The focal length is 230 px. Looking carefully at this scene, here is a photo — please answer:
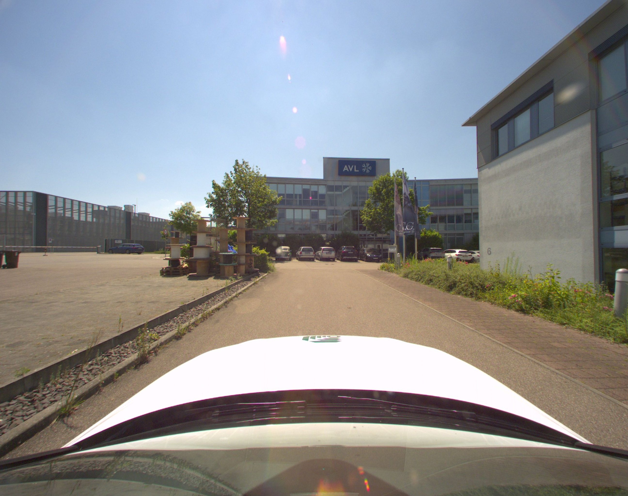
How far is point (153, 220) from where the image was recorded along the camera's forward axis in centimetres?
6120

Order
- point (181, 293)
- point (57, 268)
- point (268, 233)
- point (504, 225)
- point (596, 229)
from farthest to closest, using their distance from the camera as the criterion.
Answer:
point (268, 233), point (57, 268), point (504, 225), point (596, 229), point (181, 293)

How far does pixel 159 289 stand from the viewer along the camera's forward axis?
25.0 ft

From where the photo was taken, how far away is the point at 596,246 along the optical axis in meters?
8.07

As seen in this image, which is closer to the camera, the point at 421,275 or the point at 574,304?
the point at 574,304

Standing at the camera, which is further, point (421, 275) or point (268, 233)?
point (268, 233)

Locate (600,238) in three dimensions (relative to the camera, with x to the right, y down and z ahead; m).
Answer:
(9.58, -0.27, 7.99)

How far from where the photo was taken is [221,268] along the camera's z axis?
11492 millimetres

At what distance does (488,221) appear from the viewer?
13.1 m

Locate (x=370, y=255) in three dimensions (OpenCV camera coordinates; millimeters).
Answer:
(5514, 961, 24755)

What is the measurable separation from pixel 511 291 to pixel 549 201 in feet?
22.0

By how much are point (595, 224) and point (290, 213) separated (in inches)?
1171

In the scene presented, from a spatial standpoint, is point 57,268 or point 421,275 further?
point 57,268

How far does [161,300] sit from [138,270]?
8870mm

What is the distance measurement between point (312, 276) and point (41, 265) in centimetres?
1756

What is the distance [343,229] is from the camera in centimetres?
3501

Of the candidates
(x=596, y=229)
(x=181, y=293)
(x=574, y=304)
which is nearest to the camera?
(x=574, y=304)

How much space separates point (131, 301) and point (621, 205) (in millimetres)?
15065

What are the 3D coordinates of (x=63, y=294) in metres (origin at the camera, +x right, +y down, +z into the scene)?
(-7.19, 1.33, 6.62)

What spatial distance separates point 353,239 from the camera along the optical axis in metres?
30.8

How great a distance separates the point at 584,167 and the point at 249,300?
12212 millimetres

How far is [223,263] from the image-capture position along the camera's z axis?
36.0ft

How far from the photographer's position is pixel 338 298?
6.99m
